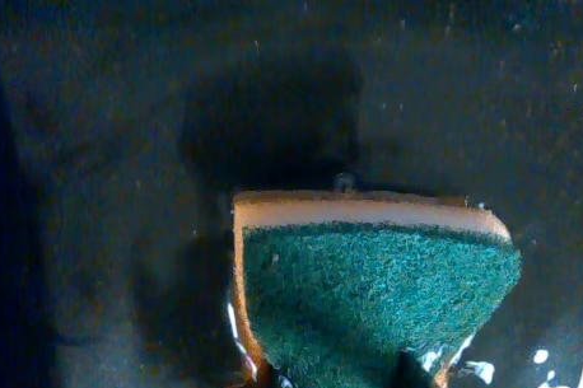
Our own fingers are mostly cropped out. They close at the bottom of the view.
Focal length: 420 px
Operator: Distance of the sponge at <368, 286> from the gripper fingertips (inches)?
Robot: 1.1in
